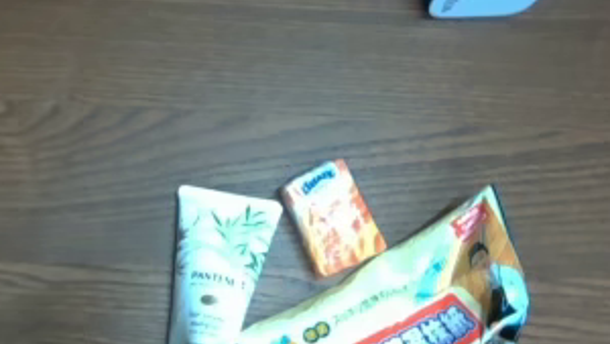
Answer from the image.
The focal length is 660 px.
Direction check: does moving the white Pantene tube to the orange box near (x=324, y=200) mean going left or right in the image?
right
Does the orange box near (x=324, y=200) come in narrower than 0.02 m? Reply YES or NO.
NO
